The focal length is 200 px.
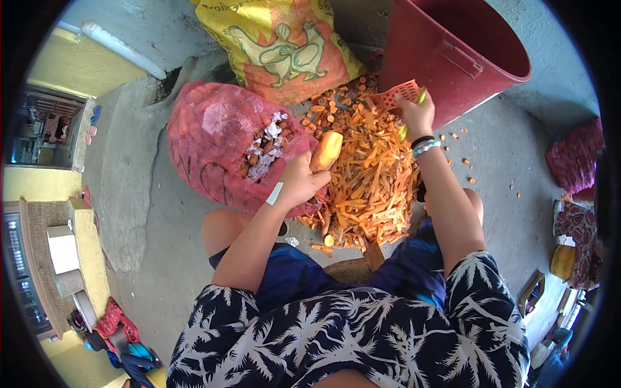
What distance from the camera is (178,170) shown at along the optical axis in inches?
26.39

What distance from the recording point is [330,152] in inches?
12.57

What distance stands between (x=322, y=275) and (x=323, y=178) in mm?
242

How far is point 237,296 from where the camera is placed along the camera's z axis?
0.821 feet

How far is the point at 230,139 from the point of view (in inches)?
24.51

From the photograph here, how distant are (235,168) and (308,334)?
0.586 metres

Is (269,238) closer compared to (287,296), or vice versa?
(269,238)

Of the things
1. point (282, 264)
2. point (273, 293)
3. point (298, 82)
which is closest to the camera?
point (273, 293)

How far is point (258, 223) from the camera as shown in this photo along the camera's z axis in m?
0.296

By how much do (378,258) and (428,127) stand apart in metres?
0.408

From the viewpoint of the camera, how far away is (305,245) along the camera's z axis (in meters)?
0.802

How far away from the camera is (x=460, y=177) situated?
2.242ft

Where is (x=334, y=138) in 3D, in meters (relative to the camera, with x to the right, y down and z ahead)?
(0.045, -0.098, 0.323)

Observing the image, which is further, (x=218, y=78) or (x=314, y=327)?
(x=218, y=78)

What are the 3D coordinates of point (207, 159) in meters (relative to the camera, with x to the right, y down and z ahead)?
(-0.349, -0.132, 0.619)

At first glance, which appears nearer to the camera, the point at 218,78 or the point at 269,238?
the point at 269,238

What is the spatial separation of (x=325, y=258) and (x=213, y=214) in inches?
20.92

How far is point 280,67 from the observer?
54.0 centimetres

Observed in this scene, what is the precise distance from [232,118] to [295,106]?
304 mm

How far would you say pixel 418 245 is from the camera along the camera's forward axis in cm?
33.9

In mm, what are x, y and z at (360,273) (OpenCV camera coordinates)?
(134, 195, 473)

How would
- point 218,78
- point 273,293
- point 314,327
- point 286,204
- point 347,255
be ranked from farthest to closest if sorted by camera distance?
point 218,78 > point 347,255 > point 273,293 > point 286,204 > point 314,327

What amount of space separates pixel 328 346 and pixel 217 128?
670 mm
